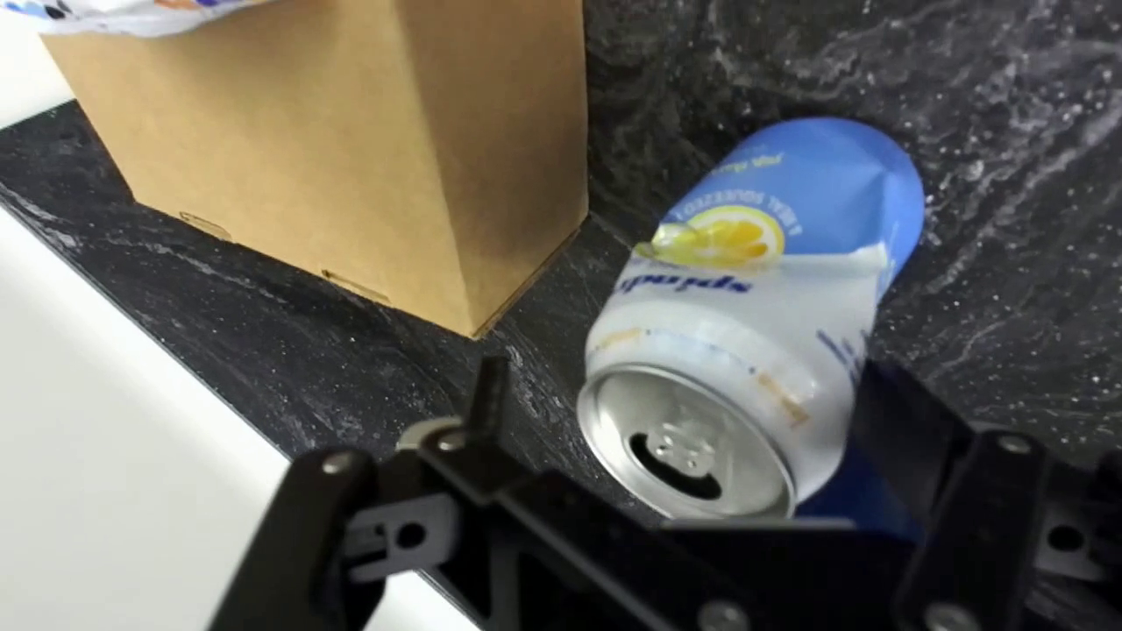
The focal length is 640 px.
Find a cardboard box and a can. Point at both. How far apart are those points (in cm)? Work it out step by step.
Cardboard box: pixel (352, 132), depth ≈ 19.9 cm
Can: pixel (734, 325), depth ≈ 13.6 cm
Gap across the image ≈ 11.7 cm
Depth gap = 19.9 - 13.6 = 6.3 cm
Distance = sqrt(gap across the image^2 + depth gap^2) = sqrt(11.7^2 + 6.3^2) = 13.3 cm
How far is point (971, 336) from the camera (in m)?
0.22
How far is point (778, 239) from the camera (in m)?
0.17
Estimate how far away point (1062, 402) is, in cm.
21.6
